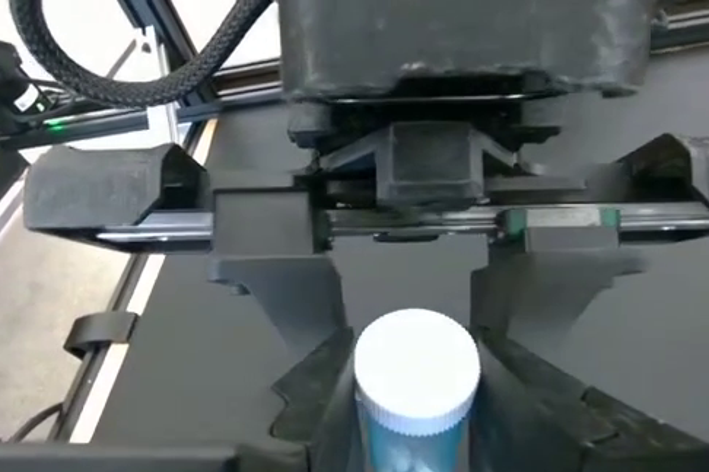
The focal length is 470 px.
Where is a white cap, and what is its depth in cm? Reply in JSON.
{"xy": [417, 372], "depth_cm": 9.9}
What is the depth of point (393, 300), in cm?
32.5
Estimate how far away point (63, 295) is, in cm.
168.4
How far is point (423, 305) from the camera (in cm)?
31.8
